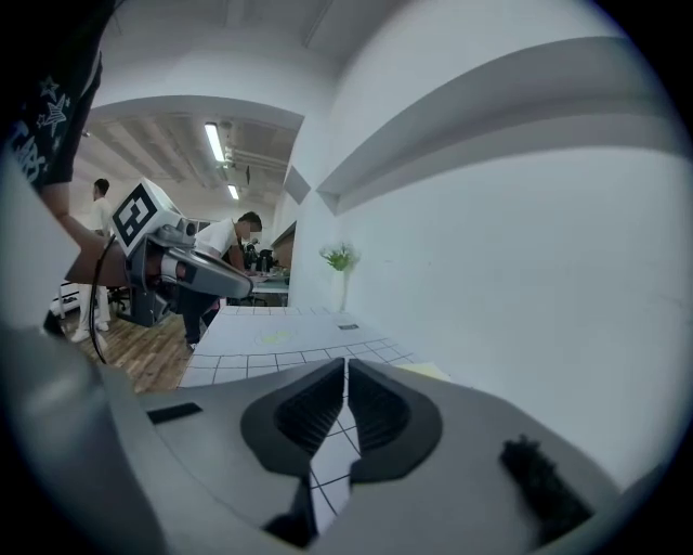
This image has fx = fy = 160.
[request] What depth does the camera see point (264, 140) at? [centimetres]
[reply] Roughly 253.3 cm
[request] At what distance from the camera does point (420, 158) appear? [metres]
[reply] Roughly 0.484 m
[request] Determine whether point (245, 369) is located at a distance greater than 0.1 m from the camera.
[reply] Yes
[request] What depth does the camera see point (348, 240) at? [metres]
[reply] Roughly 0.902 m
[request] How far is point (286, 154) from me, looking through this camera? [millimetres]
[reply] Roughly 2993 mm
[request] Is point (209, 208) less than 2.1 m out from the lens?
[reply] No
